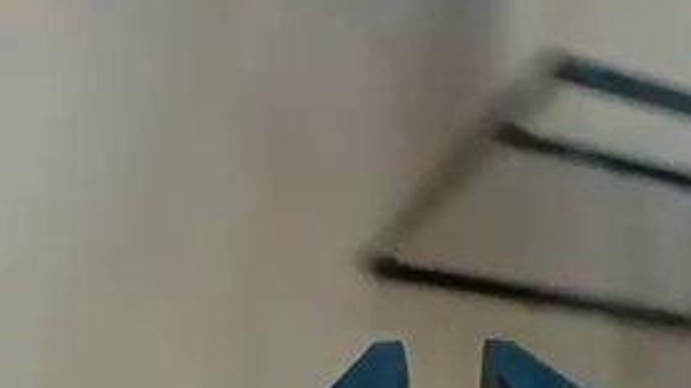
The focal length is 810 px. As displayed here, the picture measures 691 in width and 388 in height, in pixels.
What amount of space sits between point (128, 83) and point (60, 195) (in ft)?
0.222

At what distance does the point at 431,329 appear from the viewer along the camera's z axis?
1.315 feet

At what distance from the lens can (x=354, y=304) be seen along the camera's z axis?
0.393 m

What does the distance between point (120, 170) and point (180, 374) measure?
0.329 ft

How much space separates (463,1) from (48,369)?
318 millimetres

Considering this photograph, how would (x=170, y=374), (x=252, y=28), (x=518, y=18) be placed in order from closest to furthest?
(x=518, y=18) → (x=170, y=374) → (x=252, y=28)

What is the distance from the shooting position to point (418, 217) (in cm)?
42.4

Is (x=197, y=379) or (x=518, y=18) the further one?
(x=197, y=379)

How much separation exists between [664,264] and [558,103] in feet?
0.834

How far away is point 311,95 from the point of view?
0.433 metres

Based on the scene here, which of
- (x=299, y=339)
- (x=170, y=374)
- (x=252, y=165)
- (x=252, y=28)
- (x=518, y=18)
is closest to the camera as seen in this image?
(x=518, y=18)

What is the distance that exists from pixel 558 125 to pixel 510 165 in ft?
0.587

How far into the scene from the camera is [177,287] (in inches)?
14.47

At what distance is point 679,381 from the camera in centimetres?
43.9

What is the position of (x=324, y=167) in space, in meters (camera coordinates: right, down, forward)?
(-0.011, -0.013, 0.417)

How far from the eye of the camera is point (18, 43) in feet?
1.277

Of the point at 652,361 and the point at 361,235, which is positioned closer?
the point at 361,235

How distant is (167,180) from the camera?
387 mm

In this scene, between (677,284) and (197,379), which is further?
(677,284)

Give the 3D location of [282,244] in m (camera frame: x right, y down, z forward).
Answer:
(-0.031, 0.025, 0.393)

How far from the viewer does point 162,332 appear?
1.170 feet

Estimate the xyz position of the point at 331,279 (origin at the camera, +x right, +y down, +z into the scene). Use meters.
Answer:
(-0.006, 0.042, 0.394)

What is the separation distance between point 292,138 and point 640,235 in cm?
21.5
